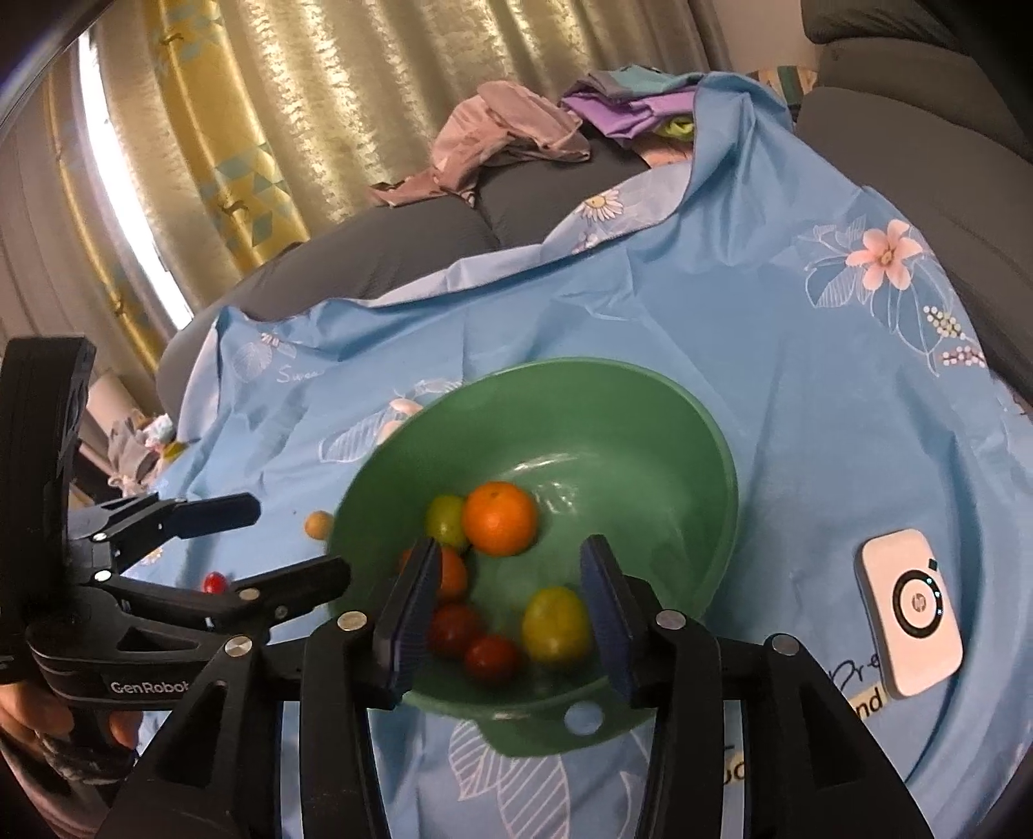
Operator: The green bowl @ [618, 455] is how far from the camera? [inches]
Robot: 9.8 inches.
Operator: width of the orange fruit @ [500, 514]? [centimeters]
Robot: I'd estimate 4.5 centimeters.
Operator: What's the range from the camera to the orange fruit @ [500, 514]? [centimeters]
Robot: 22.4 centimeters, roughly.
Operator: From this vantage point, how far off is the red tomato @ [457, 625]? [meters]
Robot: About 0.193 meters.
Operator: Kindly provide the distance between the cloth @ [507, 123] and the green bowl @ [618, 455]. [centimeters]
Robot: ~53.5 centimeters
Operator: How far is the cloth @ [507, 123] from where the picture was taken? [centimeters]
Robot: The cloth @ [507, 123] sits about 45.5 centimeters away.
